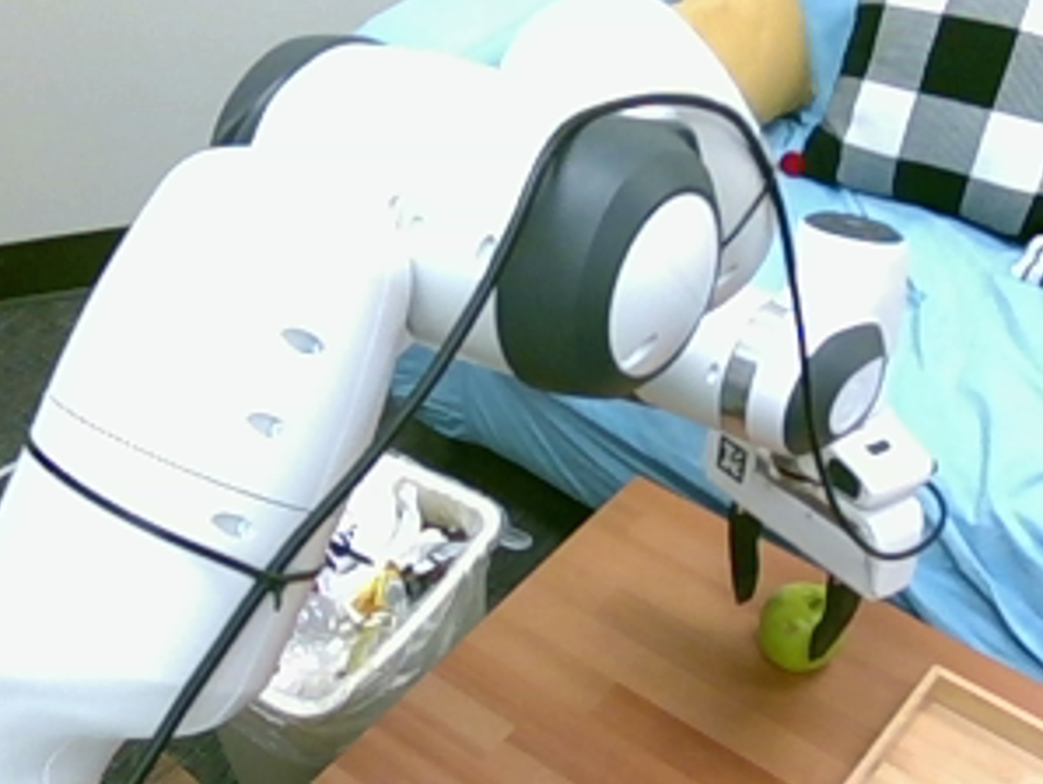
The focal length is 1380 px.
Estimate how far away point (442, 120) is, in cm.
50.7
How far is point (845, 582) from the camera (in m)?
1.017
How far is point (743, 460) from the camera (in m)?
1.066
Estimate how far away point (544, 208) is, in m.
0.481
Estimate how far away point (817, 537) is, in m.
1.018
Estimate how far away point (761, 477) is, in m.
1.054
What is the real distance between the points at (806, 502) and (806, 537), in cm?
2.7
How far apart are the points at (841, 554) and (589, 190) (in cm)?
57.6
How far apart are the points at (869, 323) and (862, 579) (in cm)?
19.7
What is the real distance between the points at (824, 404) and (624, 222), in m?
0.405
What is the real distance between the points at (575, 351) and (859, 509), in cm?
51.1
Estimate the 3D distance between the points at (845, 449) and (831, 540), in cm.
8.1
